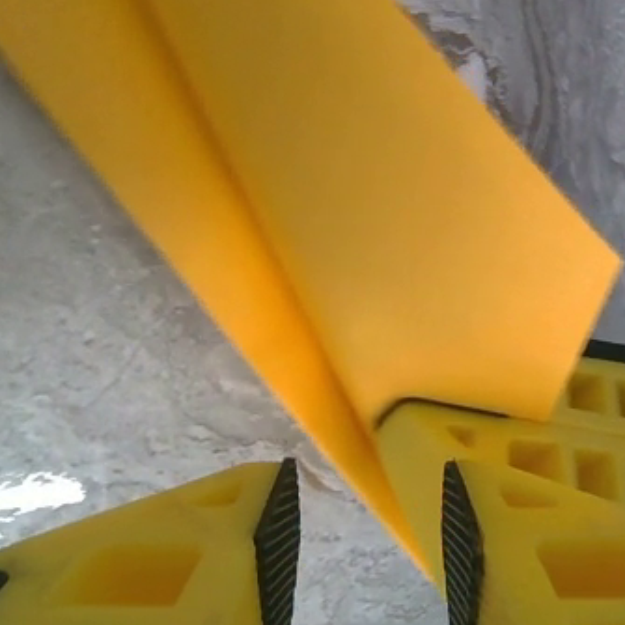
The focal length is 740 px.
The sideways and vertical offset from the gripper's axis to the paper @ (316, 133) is 0.8 cm left and 3.6 cm up.
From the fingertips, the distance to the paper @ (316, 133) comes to 5.3 cm.
